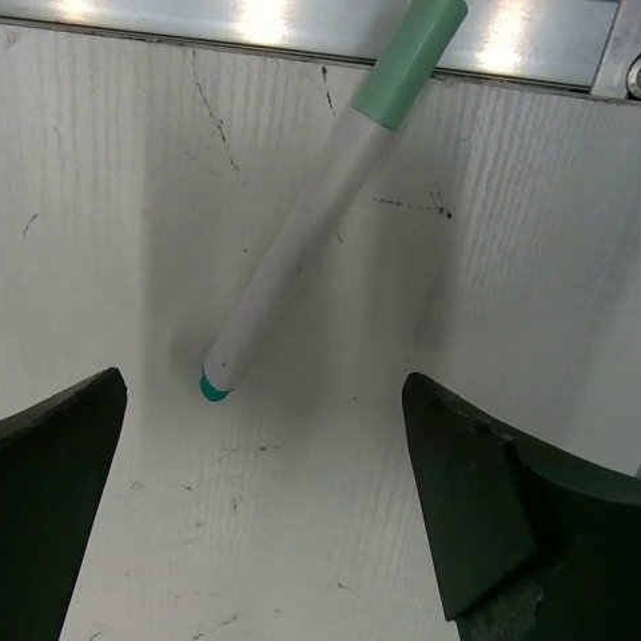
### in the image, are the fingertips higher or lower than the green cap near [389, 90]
lower

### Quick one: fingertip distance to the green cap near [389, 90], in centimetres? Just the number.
8.3

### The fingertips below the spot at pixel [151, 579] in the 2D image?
no

